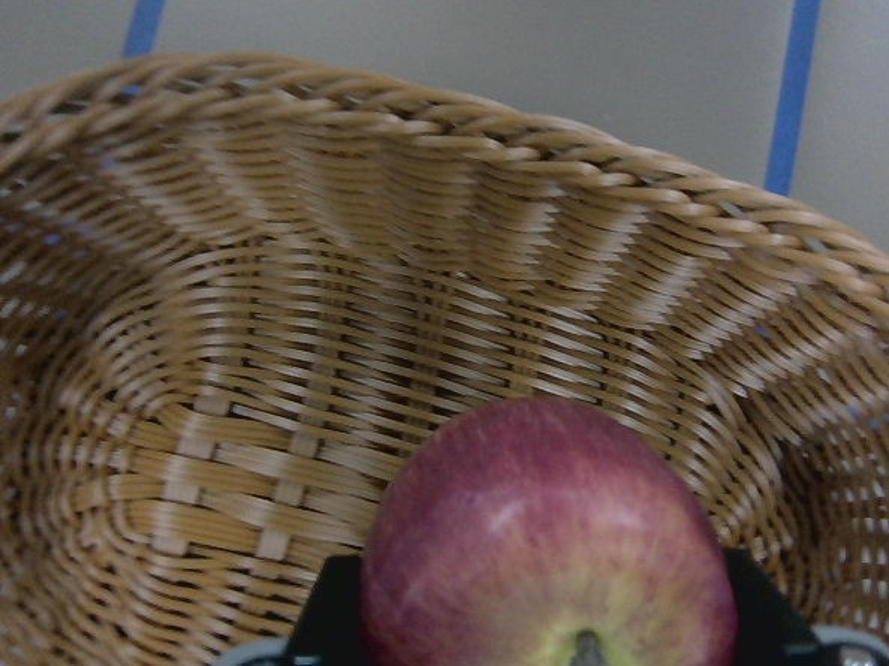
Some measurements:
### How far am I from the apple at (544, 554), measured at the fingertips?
roughly 3 centimetres

